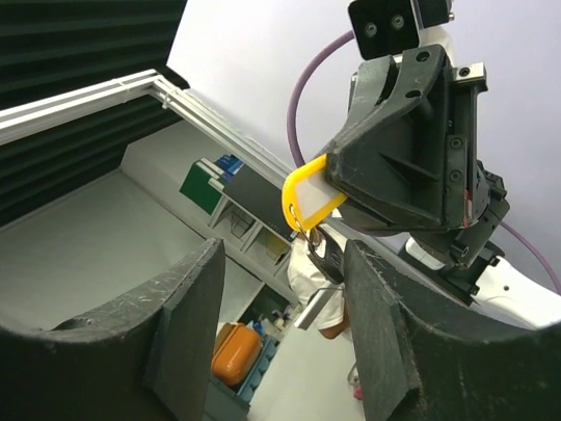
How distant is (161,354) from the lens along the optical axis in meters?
0.075

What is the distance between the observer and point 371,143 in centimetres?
17.4

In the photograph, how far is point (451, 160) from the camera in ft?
0.694

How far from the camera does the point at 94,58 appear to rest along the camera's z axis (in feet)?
8.819

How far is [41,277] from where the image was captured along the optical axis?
296.6 centimetres

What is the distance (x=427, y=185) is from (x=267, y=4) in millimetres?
552

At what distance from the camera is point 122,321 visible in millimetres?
75

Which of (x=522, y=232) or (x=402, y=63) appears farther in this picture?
(x=522, y=232)

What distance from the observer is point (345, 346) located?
305.9 centimetres

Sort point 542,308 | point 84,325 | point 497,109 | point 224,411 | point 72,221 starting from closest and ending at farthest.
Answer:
point 84,325
point 542,308
point 497,109
point 224,411
point 72,221

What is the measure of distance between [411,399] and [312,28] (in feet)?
2.139

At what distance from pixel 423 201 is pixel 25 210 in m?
3.683

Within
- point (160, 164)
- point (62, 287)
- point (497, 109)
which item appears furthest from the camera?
point (160, 164)

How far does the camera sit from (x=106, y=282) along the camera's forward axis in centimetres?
312.7

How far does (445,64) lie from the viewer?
8.69 inches

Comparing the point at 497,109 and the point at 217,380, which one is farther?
the point at 217,380

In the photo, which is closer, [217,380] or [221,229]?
[217,380]

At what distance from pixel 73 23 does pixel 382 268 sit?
2782 millimetres

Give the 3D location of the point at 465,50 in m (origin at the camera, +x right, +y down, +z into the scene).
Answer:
(0.268, -0.231, 0.572)

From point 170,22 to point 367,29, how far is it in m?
3.281

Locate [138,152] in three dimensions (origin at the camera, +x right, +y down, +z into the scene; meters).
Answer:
(-1.283, -0.529, 3.717)

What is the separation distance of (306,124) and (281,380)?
2.276 metres

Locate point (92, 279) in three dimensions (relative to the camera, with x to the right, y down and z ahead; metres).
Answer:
(-1.401, 0.511, 3.100)
